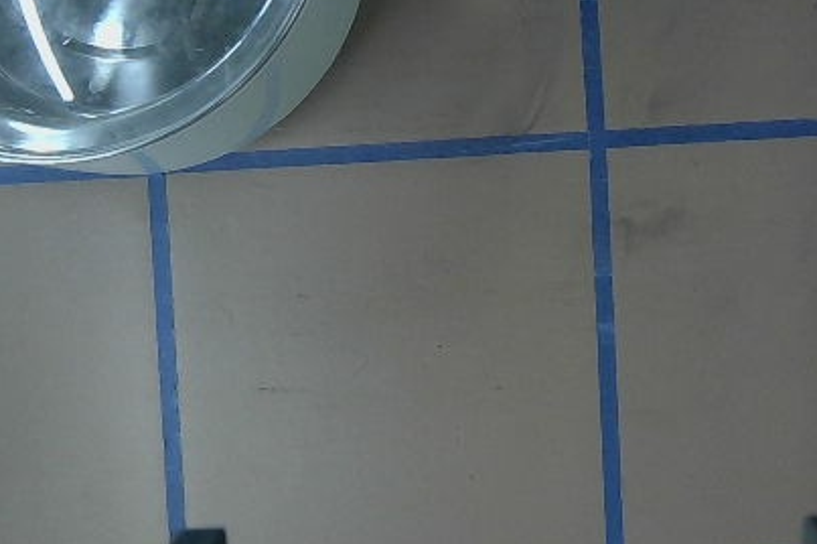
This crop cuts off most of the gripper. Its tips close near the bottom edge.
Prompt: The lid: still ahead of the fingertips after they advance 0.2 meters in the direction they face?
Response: yep

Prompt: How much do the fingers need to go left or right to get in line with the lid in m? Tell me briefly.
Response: Should be 0.185 meters left.

